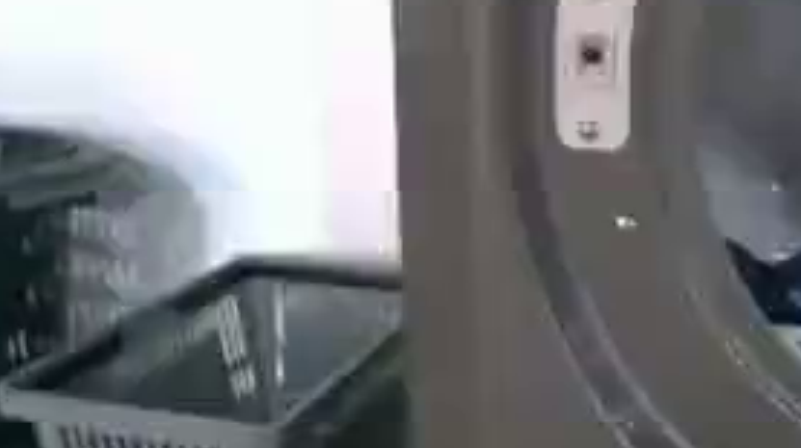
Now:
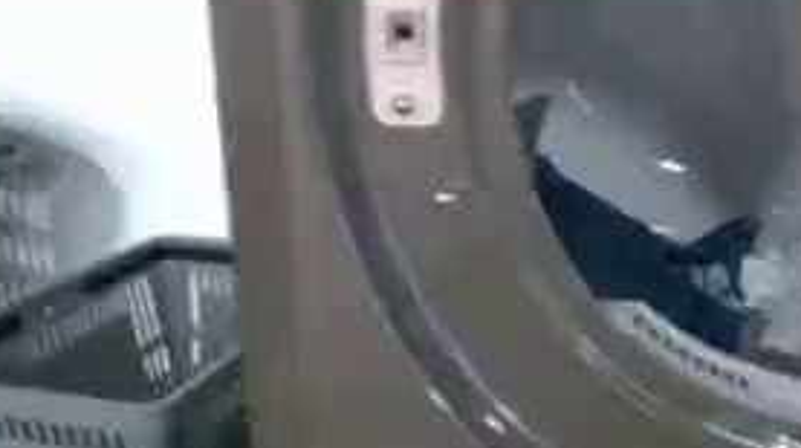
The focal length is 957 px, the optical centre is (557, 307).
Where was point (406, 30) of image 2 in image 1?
[595, 54]
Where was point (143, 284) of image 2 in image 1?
[231, 303]
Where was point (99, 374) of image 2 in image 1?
[192, 394]
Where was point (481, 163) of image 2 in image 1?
[663, 187]
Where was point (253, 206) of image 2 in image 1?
[428, 231]
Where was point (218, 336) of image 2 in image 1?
[307, 356]
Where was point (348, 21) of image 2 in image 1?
[539, 45]
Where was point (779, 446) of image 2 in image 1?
out of view
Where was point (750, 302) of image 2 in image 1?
out of view
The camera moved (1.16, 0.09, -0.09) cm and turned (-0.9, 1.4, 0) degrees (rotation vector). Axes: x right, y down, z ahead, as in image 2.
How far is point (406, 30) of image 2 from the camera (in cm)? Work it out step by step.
In image 1: (595, 54)
Lens distortion: small
Without the rotation = (595, 54) rotated by (0.9, -1.4, 0) degrees = (572, 38)
Parallax in x = 572 - 406 = 166 px
Pixels from centre = 572 - 557 = 15 px
Depth = (focal length × move right - pixels from centre × move ahead) / parallax = (957 × 1.16 - 15 × (-0.09)) / 166 = (1110.12 - (-1.35)) / 166 = 1111.47 / 166 = 6.7 cm
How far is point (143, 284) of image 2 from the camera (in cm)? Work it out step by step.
In image 1: (231, 303)
Lens distortion: small
Without the rotation = (231, 303) rotated by (0.9, -1.4, 0) degrees = (205, 288)
Parallax in x = 205 - 143 = 62 px
Pixels from centre = 205 - 557 = -352 px
Depth = (focal length × move right - pixels from centre × move ahead) / parallax = (957 × 1.16 - (-352) × (-0.09)) / 62 = (1110.12 - 31.68) / 62 = 1078.44 / 62 = 17.4 cm
